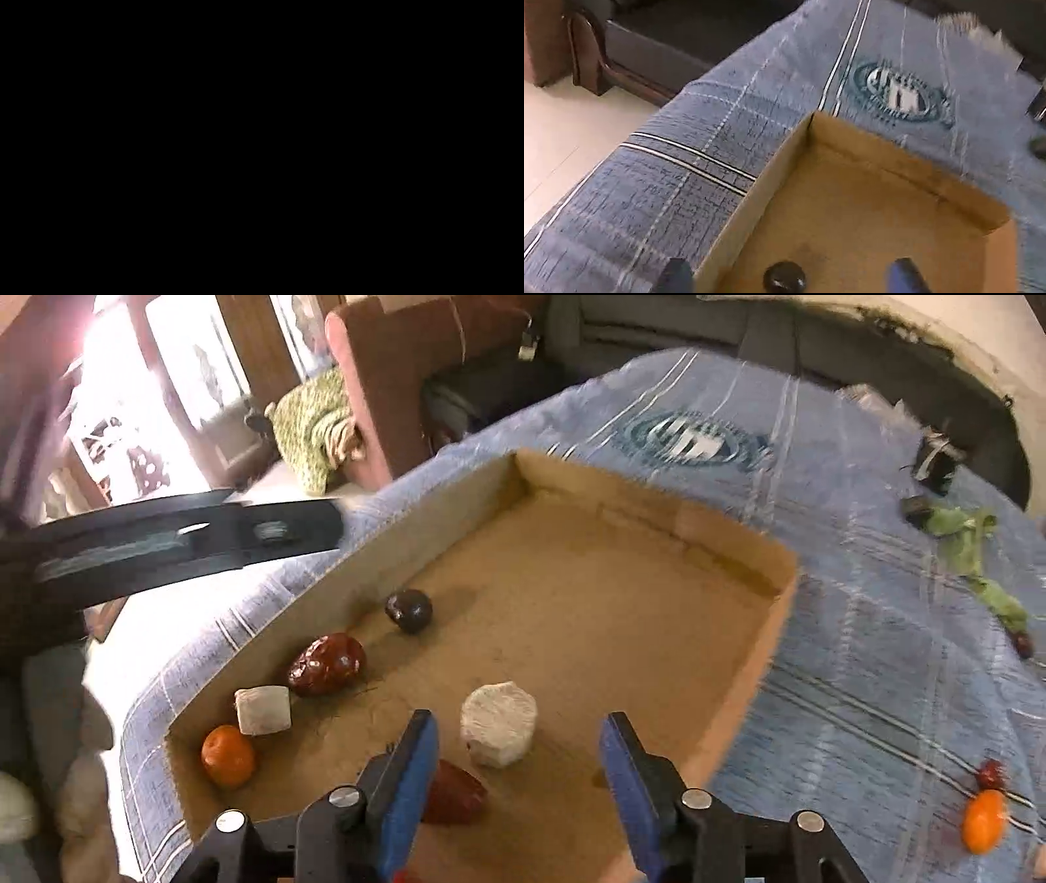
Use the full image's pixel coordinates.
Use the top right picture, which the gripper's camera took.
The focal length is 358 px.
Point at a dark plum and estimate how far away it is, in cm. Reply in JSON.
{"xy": [785, 281], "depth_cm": 20.3}
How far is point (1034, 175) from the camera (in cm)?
36.9
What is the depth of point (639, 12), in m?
1.071
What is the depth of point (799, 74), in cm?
36.8
